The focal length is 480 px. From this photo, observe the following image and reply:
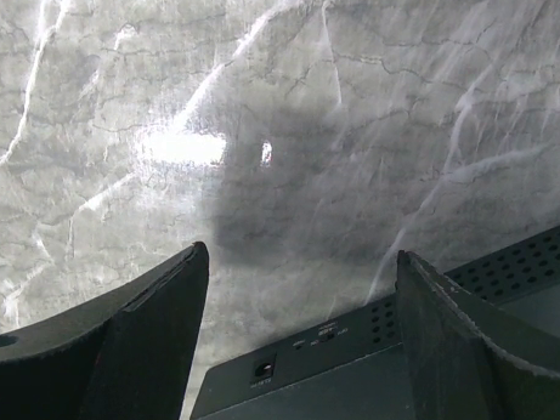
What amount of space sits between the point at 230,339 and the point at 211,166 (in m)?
0.070

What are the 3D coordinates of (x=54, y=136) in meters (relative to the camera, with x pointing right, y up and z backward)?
(-0.071, 0.023, -0.155)

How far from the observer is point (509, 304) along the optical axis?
13.2cm

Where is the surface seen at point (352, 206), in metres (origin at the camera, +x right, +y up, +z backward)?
(0.023, 0.001, -0.151)

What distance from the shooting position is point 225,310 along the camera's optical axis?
17.6 centimetres

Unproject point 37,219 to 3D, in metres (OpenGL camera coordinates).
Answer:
(-0.083, -0.003, -0.170)

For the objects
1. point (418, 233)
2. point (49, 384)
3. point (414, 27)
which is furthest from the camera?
point (418, 233)

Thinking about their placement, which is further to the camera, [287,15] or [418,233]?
[418,233]

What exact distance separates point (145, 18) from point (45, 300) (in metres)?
0.113

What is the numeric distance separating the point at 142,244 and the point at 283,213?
51 millimetres

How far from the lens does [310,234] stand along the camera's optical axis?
0.158 metres

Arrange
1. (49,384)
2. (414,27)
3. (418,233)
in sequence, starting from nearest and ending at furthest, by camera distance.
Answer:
(49,384) → (414,27) → (418,233)

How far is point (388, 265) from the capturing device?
0.520 feet

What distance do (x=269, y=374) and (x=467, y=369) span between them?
0.098m

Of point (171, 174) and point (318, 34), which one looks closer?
point (318, 34)

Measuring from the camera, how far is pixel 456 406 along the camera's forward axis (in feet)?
0.280

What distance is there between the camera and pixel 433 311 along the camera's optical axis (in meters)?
0.102

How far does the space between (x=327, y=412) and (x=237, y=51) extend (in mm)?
118

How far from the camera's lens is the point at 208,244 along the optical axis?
16.5cm

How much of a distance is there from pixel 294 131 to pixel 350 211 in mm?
32

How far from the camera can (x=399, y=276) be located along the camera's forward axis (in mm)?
149

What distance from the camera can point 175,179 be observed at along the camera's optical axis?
0.155 m
